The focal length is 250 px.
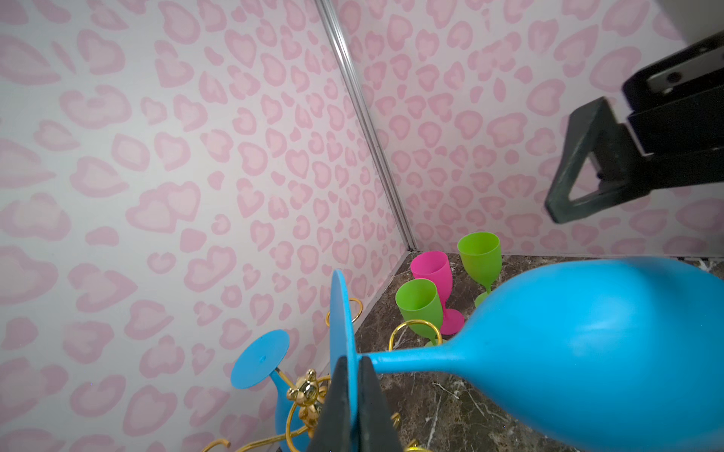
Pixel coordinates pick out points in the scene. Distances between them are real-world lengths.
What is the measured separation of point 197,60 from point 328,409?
649 mm

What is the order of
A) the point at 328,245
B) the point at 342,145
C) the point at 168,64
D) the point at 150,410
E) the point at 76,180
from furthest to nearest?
the point at 342,145, the point at 328,245, the point at 168,64, the point at 150,410, the point at 76,180

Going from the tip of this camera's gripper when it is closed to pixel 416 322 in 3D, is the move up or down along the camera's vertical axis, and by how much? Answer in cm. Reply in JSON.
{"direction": "down", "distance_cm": 11.9}

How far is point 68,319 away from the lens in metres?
0.366

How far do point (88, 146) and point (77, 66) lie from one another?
11.6 cm

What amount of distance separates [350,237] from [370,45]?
1.728ft

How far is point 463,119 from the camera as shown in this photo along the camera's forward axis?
69.1cm

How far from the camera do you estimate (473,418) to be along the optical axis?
0.433m

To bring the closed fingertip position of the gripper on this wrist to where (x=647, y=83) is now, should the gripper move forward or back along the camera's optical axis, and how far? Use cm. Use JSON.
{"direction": "forward", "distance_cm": 5.8}

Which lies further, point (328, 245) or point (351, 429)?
point (328, 245)

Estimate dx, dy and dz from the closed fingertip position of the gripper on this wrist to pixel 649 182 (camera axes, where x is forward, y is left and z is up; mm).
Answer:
(68, -192, 77)

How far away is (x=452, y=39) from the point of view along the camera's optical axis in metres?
0.617

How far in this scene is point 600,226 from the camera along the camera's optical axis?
0.632 metres

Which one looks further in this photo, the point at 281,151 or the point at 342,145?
the point at 342,145

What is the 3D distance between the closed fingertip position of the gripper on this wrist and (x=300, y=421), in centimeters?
28.5

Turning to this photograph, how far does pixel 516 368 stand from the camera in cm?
8.7

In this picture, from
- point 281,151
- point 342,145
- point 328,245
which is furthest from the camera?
point 342,145

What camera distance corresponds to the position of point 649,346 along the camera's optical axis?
0.244 feet

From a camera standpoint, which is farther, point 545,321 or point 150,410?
point 150,410

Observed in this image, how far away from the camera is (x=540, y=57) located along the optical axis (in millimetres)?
548

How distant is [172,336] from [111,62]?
44.7 cm

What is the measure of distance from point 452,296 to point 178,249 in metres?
0.639

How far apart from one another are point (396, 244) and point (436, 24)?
622 millimetres

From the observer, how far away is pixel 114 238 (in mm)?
408

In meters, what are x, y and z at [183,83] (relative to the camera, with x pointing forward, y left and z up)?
(0.492, 0.328, 0.260)

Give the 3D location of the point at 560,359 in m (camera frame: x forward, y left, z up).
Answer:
(0.081, -0.067, -0.040)

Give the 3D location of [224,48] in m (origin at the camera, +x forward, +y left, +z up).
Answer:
(0.550, 0.278, 0.362)
